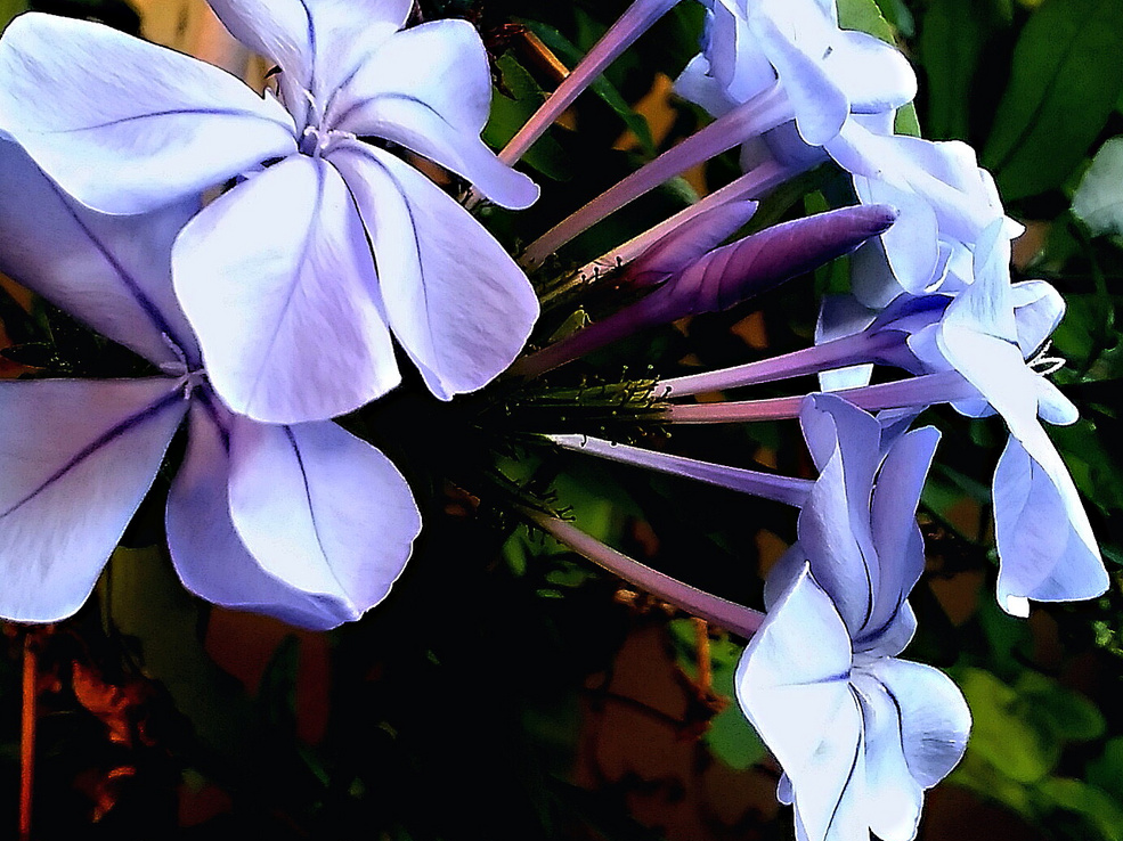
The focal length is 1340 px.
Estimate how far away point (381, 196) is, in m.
0.070
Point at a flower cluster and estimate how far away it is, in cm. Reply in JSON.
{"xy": [470, 310], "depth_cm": 6.8}
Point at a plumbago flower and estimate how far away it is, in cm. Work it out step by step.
Location: (292, 168)
Opposite edges: (19, 18), (506, 366)
Apparent span = sqrt((506 - 19)**2 + (366 - 18)**2) = 599 px
Physical span ~ 3.0 cm
Depth = focal length * physical span / apparent span = 1340 * 3.0 / 599 = 6.7 cm
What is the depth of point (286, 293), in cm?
6.4
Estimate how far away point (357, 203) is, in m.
0.070
